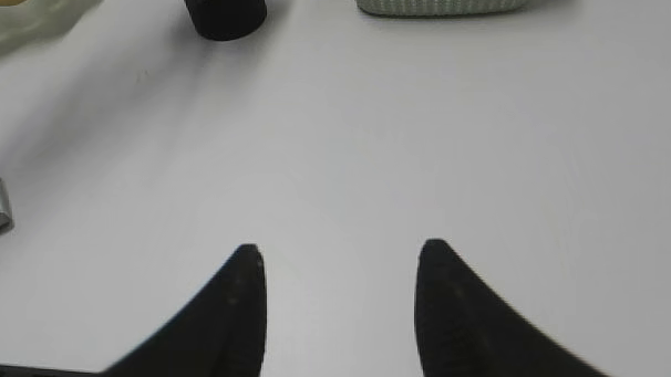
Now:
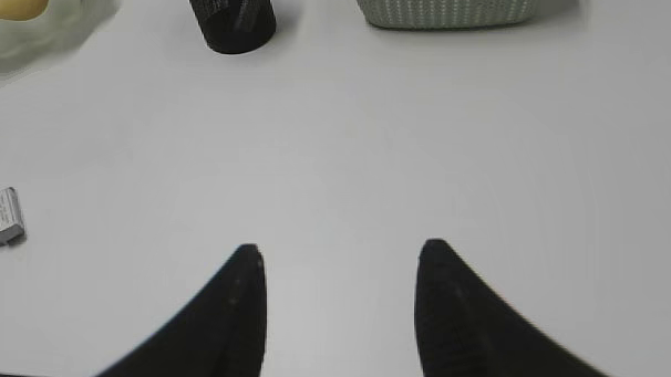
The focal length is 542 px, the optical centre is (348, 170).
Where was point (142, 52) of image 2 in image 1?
[130, 39]
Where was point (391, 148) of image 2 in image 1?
[383, 136]
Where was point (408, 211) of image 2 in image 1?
[400, 200]
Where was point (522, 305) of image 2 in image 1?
[513, 293]
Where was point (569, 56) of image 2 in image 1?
[562, 44]
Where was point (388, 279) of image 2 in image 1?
[380, 267]
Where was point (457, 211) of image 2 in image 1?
[450, 200]
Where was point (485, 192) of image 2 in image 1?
[477, 181]
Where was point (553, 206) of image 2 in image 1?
[545, 194]
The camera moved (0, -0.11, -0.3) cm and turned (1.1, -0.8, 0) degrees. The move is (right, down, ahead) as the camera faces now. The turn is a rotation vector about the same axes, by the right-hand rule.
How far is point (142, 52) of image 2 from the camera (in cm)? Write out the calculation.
Same point in image 1: (130, 39)
Lens distortion: small
Without the rotation = (130, 39) rotated by (-1.1, 0.8, 0) degrees = (140, 51)
Disparity in x = 140 - 142 = -2 px, too small to triangulate
Depth ≈ 55.2 cm
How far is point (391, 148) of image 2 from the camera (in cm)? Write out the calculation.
Same point in image 1: (383, 136)
Lens distortion: small
Without the rotation = (383, 136) rotated by (-1.1, 0.8, 0) degrees = (391, 146)
Disparity in y = 146 - 148 = -2 px, too small to triangulate
Depth ≈ 43.2 cm
